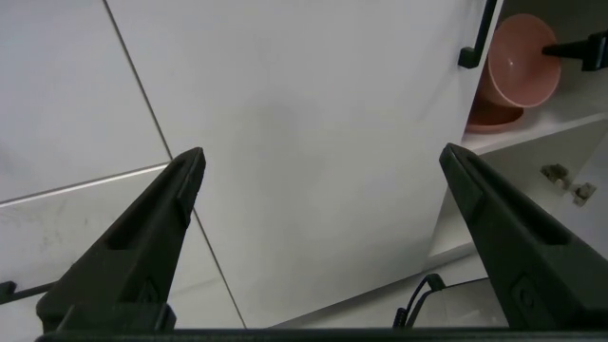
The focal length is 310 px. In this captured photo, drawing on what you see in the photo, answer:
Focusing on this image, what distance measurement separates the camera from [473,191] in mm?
106

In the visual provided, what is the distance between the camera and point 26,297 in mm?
332

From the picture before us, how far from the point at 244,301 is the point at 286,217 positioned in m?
0.185

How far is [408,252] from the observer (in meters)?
0.592

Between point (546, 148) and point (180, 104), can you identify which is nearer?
point (180, 104)

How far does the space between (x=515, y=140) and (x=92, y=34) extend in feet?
1.951

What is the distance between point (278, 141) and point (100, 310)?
28.6cm

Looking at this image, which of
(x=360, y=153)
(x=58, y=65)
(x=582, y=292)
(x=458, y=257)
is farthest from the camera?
(x=458, y=257)

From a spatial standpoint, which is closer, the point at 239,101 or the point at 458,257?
the point at 239,101

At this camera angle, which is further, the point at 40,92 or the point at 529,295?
the point at 40,92

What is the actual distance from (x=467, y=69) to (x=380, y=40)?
0.454ft

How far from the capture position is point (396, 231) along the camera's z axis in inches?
21.06

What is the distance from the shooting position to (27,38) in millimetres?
221

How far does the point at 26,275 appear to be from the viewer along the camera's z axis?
0.343m

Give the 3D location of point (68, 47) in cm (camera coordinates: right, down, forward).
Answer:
(-17.7, -9.7, 23.1)

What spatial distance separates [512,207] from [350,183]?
326 millimetres

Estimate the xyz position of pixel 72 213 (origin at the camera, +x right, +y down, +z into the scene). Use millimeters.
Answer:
(-236, 38, 312)

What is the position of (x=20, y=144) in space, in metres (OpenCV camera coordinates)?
(-0.243, -0.026, 0.262)

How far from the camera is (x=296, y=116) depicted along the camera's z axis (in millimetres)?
331

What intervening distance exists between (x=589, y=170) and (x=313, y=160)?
0.631 m

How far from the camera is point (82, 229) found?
0.327 m

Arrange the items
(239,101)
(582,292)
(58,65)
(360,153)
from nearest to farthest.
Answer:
(582,292)
(58,65)
(239,101)
(360,153)

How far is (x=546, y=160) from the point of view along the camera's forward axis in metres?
0.707
